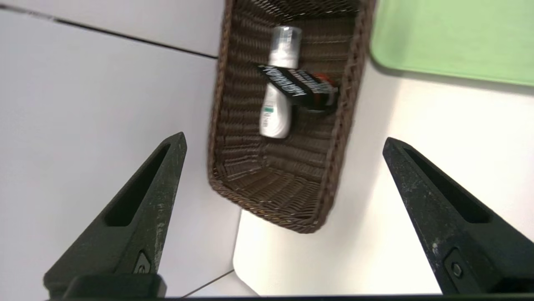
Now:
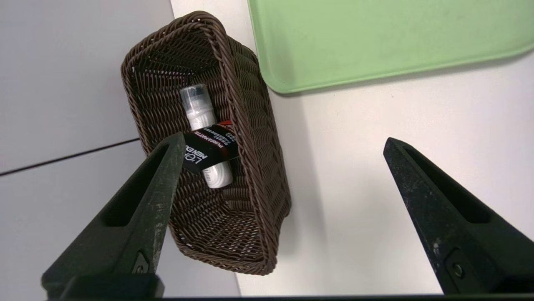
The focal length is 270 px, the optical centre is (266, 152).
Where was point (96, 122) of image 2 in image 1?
[188, 20]
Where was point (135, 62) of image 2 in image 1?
out of view
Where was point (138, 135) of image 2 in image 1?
[218, 54]
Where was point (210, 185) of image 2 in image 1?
[263, 132]
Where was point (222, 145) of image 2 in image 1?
[317, 91]
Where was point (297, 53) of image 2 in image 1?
[419, 33]
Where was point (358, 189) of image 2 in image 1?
hidden
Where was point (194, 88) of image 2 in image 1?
[291, 30]
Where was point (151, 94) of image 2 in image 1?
[245, 19]
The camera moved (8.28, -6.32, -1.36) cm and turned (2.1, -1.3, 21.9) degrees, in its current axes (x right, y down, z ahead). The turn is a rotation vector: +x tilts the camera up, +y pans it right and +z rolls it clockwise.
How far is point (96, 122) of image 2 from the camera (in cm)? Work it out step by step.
Same point in image 1: (188, 20)
Lens distortion: small
With the camera's turn undone = (188, 20) rotated by (-2.1, 1.3, -21.9) degrees = (155, 69)
Shift in x = 155 - 96 = 59 px
Pixels from centre = 155 - 266 = -111 px
Depth = (focal length * move right - pixels from centre * move ahead) / shift = (270 * 8.28 - (-111) * (-1.36)) / 59 = (2235.6 - 150.96) / 59 = 2084.64 / 59 = 35.3 cm
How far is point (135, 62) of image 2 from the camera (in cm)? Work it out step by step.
Same point in image 1: out of view, so can't triangulate
Estimated depth: about 34.8 cm
